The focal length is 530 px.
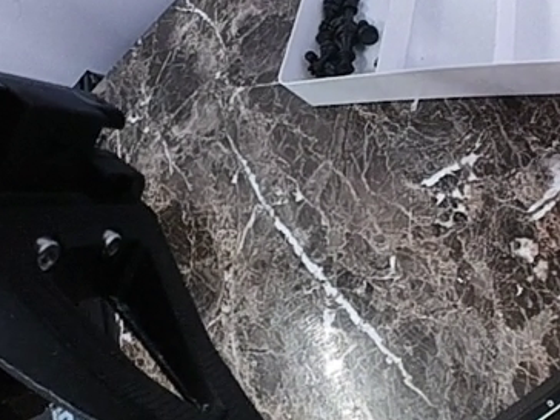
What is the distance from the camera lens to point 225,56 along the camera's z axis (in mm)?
497

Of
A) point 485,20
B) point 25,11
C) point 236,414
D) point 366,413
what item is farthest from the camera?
point 25,11

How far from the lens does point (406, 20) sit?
14.29 inches

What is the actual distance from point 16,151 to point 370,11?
1.128ft

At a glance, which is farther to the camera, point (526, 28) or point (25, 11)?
point (25, 11)

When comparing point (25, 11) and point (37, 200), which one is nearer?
point (37, 200)

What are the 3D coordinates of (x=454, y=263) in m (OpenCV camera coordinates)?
(0.100, 0.031, 0.290)

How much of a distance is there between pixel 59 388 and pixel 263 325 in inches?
11.03

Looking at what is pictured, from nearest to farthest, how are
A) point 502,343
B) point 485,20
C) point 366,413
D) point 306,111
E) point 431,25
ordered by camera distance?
1. point 502,343
2. point 366,413
3. point 485,20
4. point 431,25
5. point 306,111

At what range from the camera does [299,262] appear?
0.36 m

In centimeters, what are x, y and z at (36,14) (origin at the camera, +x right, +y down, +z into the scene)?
(-31.4, -25.5, 60.2)

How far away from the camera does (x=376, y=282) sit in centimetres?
31.8

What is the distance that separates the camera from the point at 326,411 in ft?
1.01

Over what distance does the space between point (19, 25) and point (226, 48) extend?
31.8 cm

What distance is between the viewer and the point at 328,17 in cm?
40.2

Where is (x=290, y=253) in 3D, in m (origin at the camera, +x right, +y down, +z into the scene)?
(0.007, 0.030, 0.368)

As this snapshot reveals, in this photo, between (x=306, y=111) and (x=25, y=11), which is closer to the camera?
(x=306, y=111)

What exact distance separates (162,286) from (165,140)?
0.41 metres

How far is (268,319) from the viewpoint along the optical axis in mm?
359

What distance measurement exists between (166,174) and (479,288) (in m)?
0.32

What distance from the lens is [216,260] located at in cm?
41.1

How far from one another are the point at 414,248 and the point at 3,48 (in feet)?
1.97

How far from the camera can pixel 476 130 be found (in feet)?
1.01
